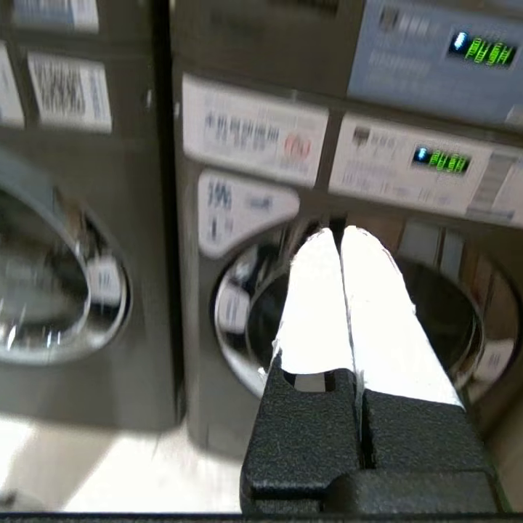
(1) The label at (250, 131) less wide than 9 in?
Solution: yes
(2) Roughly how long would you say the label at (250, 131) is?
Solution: 7.5 in
